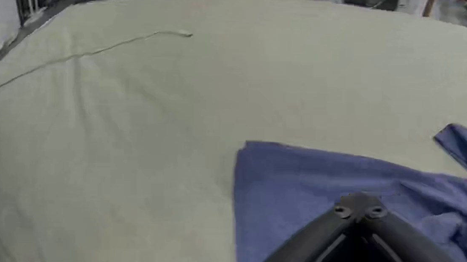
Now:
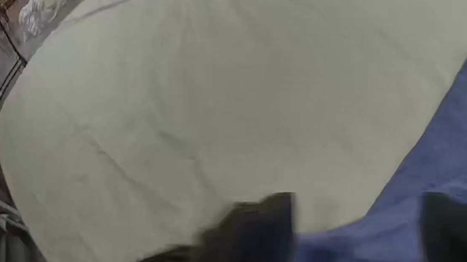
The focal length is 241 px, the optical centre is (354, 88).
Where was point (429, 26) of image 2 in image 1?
[249, 90]
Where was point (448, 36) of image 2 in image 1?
[269, 98]
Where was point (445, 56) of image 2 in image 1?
[255, 125]
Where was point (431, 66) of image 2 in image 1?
[233, 141]
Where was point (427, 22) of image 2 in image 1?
[247, 87]
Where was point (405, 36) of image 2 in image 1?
[213, 108]
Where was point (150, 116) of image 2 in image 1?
out of view
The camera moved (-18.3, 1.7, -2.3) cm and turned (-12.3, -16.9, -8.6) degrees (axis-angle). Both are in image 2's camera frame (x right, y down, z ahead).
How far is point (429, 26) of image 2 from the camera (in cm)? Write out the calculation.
In image 1: (249, 90)
Lens distortion: too large to triangulate
Estimated depth ≈ 40.6 cm
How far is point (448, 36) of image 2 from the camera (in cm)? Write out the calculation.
In image 1: (269, 98)
Lens distortion: too large to triangulate
Estimated depth ≈ 39.8 cm
